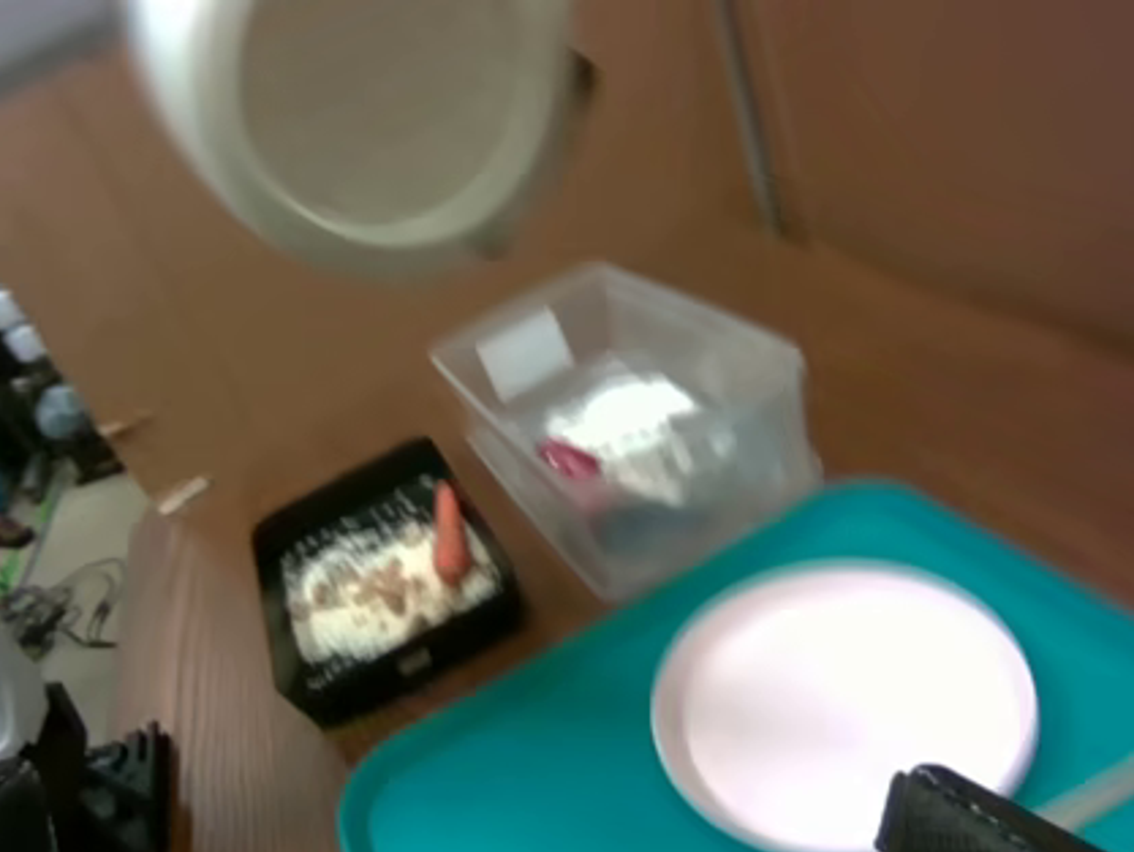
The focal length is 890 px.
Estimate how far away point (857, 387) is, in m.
0.696
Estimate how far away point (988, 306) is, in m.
0.717
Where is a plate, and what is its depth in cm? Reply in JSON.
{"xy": [847, 676], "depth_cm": 47.7}
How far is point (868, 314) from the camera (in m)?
0.776
